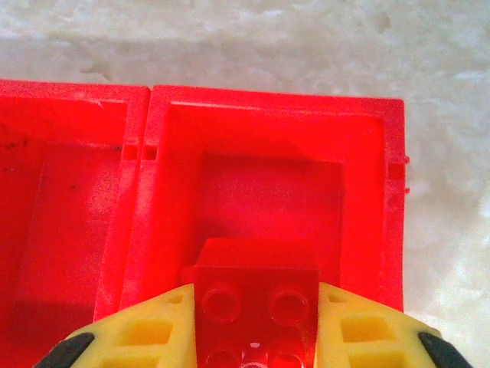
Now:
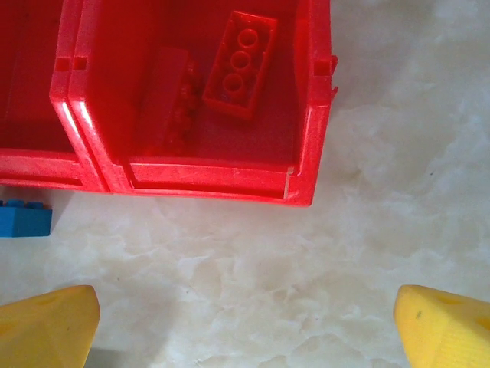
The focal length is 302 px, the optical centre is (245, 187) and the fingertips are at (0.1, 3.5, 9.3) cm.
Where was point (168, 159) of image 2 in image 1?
out of view
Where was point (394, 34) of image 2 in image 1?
[439, 232]
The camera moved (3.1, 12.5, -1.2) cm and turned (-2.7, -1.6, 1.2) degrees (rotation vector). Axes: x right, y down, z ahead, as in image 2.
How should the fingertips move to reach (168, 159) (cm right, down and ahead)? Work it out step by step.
In image 1: out of view, so can't triangulate
Estimated depth ≈ 16.7 cm
Right of the camera = (x − centre x) × depth ÷ focal length = (168 − 245) × 16.7 ÷ 302 = -4.3 cm
Down from the camera = (y − centre y) × depth ÷ focal length = (159 − 187) × 16.7 ÷ 302 = -1.5 cm
Offset = (right, down, depth) − fingertips = (-4.3, -1.5, 16.7) − (0.1, 3.5, 9.3) = (-4.4, -5.0, 7.4) cm
Between the fingers? no
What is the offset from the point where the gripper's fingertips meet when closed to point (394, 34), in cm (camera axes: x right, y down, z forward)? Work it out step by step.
In image 1: (439, 232)
Lens distortion: small
With the camera's turn undone = (439, 232) rotated by (2.7, 1.6, -1.2) degrees = (451, 214)
Shift in y = 214 − 34 = 180 px
Pixels from centre = 214 − 187 = 27 px
Depth = (focal length × move down − pixels from centre × move ahead) ÷ shift = (302 × 12.5 − 27 × (-1.2)) ÷ 180 = (3775 − (-32.4)) ÷ 180 = 3807.4 ÷ 180 = 21.2 cm
Right of the camera ≈ 10.6 cm
Down from the camera ≈ -10.9 cm
Offset = (right, down, depth) − fingertips = (10.6, -10.9, 21.2) − (0.1, 3.5, 9.3) = (10.5, -14.4, 11.9) cm
Between the fingers? no
